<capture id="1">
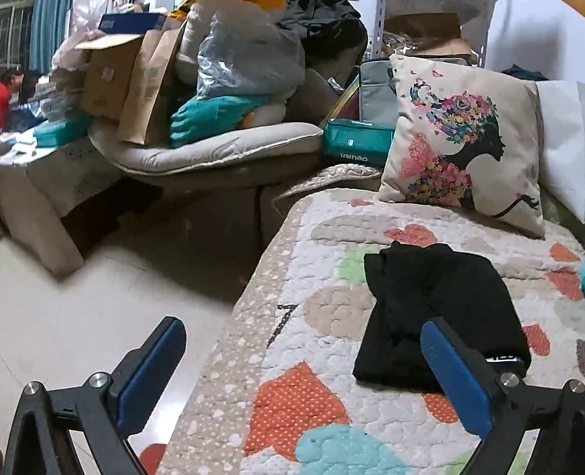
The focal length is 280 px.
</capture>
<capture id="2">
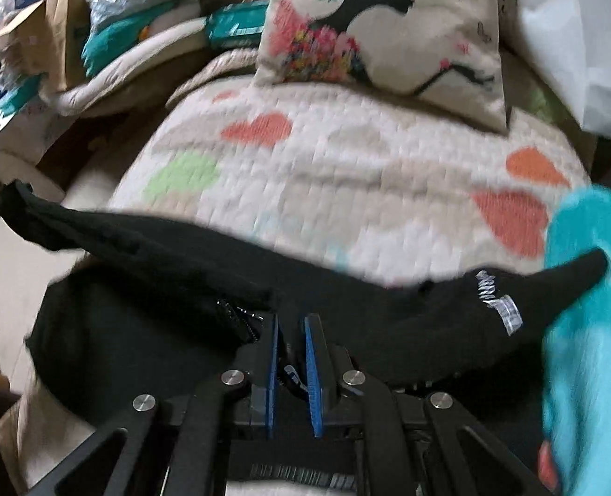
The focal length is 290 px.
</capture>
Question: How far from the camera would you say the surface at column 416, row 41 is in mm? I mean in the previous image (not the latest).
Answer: 770 mm

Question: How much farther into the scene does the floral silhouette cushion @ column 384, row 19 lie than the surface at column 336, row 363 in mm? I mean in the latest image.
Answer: 169 mm

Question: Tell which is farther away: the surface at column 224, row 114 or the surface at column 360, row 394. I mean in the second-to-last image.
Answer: the surface at column 224, row 114

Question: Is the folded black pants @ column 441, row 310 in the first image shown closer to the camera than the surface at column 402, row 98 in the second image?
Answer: yes

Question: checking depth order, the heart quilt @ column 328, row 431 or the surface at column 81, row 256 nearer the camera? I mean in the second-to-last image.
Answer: the heart quilt @ column 328, row 431

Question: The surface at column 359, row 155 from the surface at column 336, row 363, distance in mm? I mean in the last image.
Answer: 247 mm

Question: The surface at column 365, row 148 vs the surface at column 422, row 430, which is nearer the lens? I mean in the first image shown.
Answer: the surface at column 422, row 430

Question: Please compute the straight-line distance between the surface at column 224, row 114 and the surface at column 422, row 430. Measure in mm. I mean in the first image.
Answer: 657 mm

